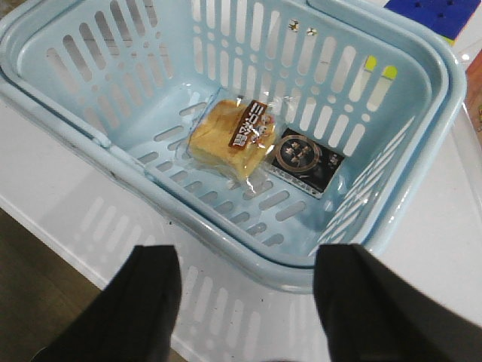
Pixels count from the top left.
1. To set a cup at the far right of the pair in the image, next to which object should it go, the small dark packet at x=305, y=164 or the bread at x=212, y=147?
the small dark packet
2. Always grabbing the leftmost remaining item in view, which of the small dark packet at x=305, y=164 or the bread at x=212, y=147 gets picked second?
the small dark packet
